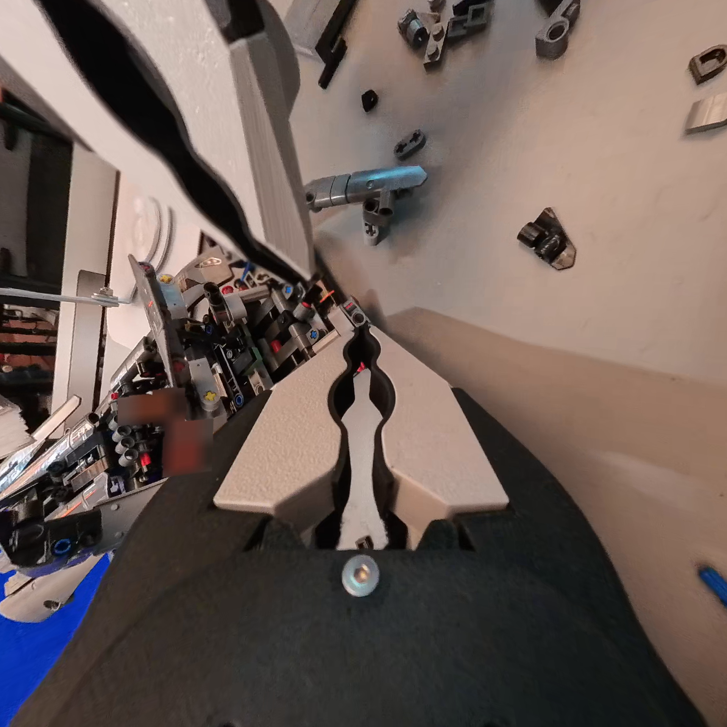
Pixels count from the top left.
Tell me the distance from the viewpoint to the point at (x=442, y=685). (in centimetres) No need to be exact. about 4 centimetres
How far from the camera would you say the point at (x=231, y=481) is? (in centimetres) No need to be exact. about 7 centimetres
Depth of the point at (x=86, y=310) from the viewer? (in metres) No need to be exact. about 0.38 metres
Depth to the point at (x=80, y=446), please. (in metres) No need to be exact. about 0.19 metres
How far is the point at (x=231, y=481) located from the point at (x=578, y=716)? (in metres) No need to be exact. about 0.07 metres
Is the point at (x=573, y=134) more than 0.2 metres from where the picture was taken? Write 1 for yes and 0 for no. 0
